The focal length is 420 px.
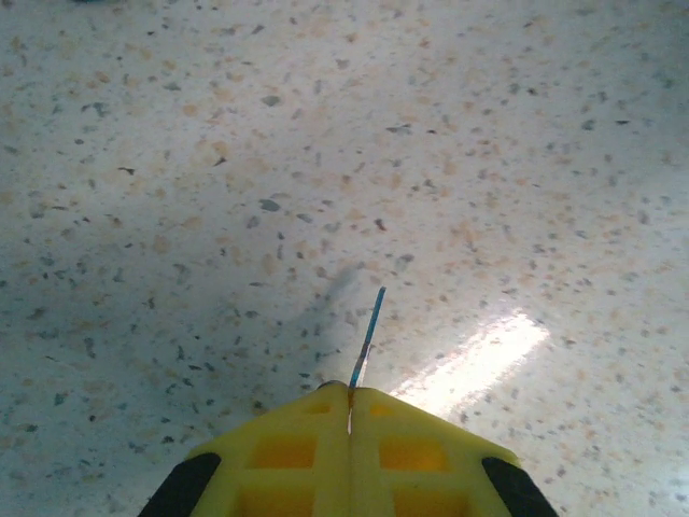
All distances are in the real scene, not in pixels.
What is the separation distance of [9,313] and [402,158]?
10.2cm

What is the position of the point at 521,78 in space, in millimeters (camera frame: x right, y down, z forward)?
(51, -52, 119)

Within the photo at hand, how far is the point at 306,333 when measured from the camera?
0.11 metres

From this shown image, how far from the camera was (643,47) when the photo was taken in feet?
0.42

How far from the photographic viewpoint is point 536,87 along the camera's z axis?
12.0 centimetres

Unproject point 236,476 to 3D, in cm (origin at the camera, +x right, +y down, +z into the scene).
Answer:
(-1.5, 3.1, 5.9)

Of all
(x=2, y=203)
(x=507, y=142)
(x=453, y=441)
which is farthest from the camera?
(x=507, y=142)

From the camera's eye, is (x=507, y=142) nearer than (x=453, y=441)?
No

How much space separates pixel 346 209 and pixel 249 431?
0.06 metres

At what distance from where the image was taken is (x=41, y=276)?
0.10 m

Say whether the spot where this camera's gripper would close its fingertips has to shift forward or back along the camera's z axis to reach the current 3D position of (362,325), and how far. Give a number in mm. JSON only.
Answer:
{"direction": "forward", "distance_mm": 19}

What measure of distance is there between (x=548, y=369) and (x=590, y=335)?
1.7cm

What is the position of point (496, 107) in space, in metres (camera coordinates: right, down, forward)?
(0.043, -0.043, 0.118)

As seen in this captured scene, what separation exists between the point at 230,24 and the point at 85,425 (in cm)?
10.4

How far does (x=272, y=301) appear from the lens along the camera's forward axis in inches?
4.22

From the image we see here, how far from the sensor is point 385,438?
0.07 m

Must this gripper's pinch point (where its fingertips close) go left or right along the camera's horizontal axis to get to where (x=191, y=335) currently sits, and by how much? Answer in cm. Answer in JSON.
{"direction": "left", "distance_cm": 3.9}

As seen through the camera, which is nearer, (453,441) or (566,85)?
(453,441)

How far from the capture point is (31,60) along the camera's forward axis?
3.72 inches

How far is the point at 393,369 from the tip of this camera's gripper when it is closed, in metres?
0.03

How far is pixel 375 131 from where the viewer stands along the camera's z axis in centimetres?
11.1

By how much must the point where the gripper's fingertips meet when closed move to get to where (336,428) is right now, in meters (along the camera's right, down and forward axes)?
(-0.003, -0.005, -0.021)

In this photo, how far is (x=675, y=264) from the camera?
5.21 inches

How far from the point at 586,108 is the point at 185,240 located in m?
0.12

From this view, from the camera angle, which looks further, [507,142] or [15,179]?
[507,142]

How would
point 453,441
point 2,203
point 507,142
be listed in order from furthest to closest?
1. point 507,142
2. point 2,203
3. point 453,441

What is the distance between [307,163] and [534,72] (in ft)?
0.24
